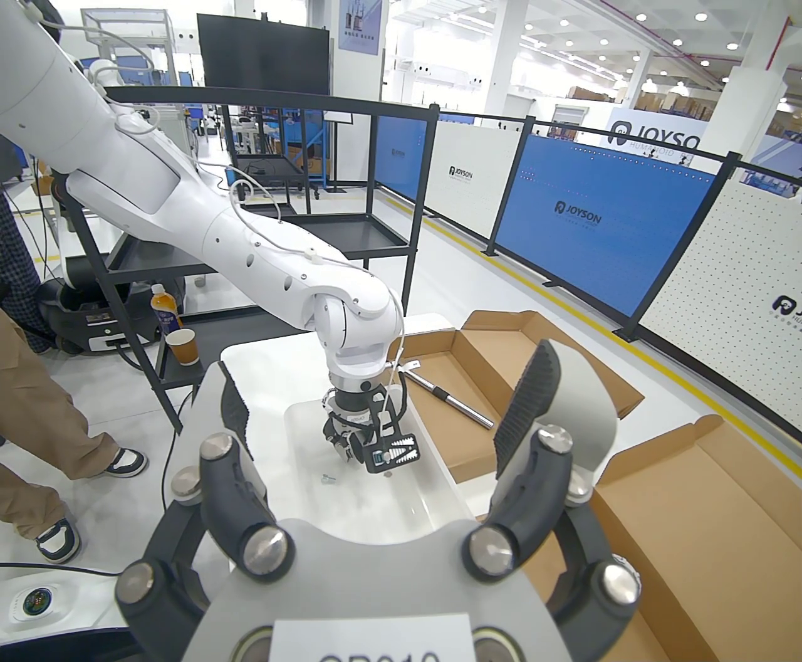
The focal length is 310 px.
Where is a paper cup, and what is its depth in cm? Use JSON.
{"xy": [182, 341], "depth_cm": 77.3}
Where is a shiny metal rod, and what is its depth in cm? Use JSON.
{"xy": [418, 380], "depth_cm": 62.2}
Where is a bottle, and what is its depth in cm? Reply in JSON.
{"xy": [163, 302], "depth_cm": 79.1}
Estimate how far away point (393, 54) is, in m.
3.619
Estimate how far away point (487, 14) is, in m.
3.420
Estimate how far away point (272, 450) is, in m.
0.486
